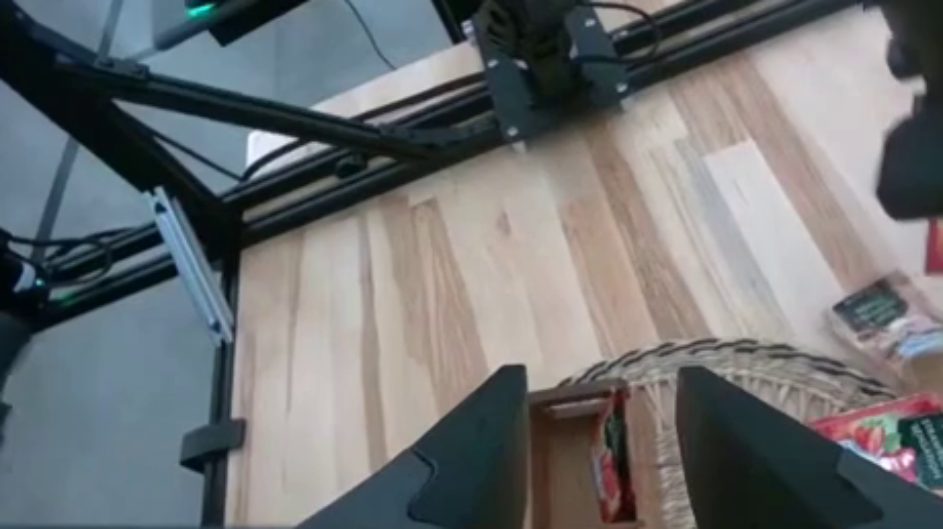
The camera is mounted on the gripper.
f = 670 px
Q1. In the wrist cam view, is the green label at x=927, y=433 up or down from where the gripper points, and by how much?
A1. down: 0.171 metres

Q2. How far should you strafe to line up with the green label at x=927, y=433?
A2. right: 0.218 metres

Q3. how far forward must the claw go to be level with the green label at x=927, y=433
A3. 0.237 metres

